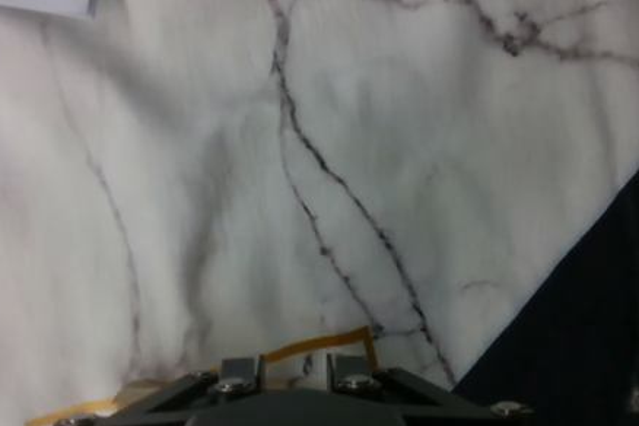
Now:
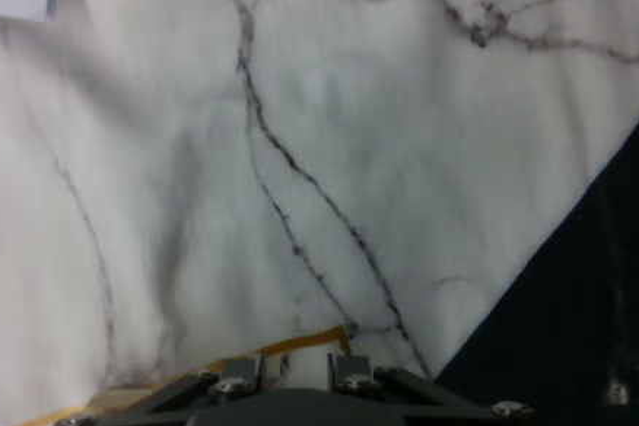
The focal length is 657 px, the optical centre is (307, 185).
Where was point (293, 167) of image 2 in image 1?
[324, 168]
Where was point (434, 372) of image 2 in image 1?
[456, 376]
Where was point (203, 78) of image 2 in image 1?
[238, 78]
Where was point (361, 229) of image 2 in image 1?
[388, 232]
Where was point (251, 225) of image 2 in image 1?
[280, 225]
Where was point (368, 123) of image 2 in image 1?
[399, 127]
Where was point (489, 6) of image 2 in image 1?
[522, 16]
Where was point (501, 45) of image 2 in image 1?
[533, 55]
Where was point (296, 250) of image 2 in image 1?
[324, 250]
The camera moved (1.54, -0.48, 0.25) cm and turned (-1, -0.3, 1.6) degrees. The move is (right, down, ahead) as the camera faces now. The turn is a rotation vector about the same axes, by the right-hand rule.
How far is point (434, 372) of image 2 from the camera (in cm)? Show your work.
Same point in image 1: (456, 376)
Lens distortion: small
Without the rotation = (456, 376) rotated by (1, 0.3, -1.6) degrees = (464, 360)
Disparity in x = 464 − 434 = 30 px
Pixels from centre = 464 − 307 = 157 px
Depth = (focal length × move right − pixels from centre × move ahead) / disparity = (657 × 1.54 − 157 × 0.25) / 30 = (1011.78 − 39.25) / 30 = 972.53 / 30 = 32.4 cm
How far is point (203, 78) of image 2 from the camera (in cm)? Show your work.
Same point in image 1: (238, 78)
Lens distortion: small
Without the rotation = (238, 78) rotated by (1, 0.3, -1.6) degrees = (238, 68)
Disparity in x = 238 − 203 = 35 px
Pixels from centre = 238 − 307 = -69 px
Depth = (focal length × move right − pixels from centre × move ahead) / disparity = (657 × 1.54 − (-69) × 0.25) / 35 = (1011.78 − (-17.25)) / 35 = 1029.03 / 35 = 29.4 cm
